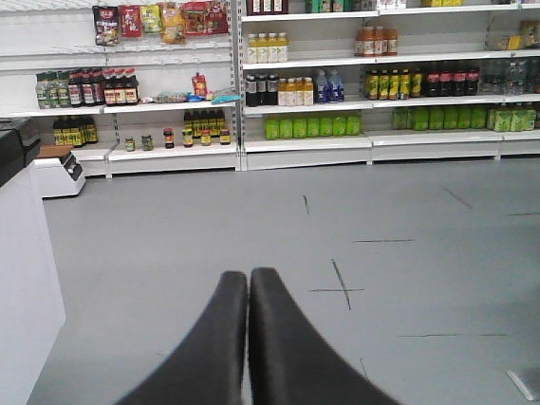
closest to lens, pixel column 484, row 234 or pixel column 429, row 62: pixel column 484, row 234
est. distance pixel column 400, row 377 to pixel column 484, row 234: 1.13 meters
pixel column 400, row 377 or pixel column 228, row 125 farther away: pixel column 228, row 125
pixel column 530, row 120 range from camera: 3.36 meters
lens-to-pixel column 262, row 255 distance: 2.12 meters
